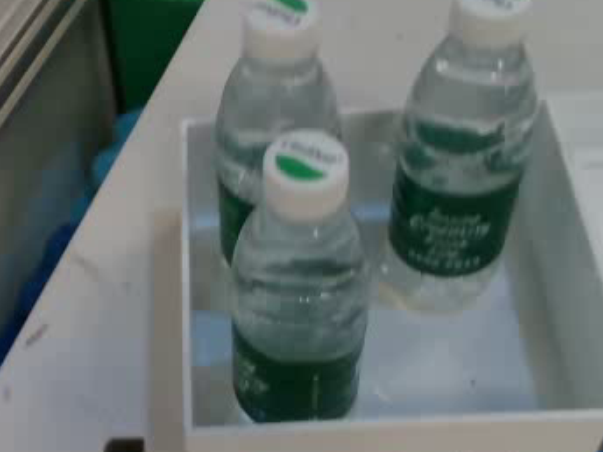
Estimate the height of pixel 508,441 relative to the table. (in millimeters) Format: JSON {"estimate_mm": 60}
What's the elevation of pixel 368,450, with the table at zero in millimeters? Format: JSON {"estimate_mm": 58}
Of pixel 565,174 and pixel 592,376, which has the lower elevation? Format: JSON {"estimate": "pixel 592,376"}
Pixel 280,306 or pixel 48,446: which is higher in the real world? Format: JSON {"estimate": "pixel 280,306"}
